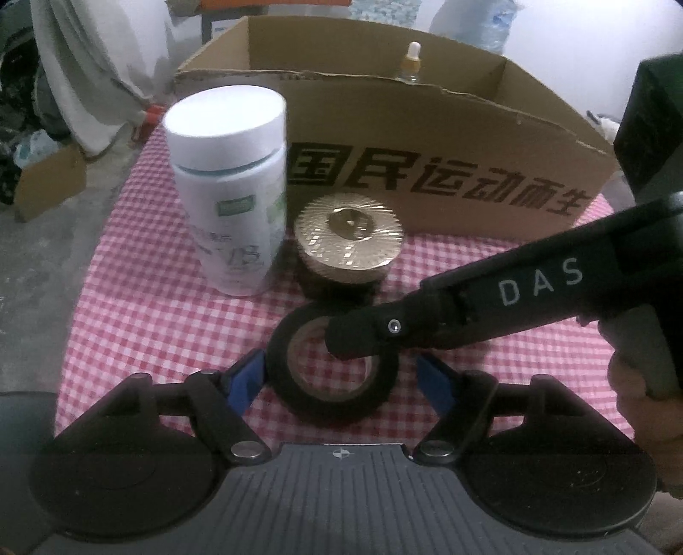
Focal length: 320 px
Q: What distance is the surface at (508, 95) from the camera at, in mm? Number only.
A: 288
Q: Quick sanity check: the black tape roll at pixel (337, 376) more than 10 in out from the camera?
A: No.
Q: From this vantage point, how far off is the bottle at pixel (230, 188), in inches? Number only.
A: 4.4
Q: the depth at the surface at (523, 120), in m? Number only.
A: 0.141
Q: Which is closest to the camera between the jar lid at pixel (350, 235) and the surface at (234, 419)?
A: surface at (234, 419)
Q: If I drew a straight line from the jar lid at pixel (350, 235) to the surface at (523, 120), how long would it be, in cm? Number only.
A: 11.9
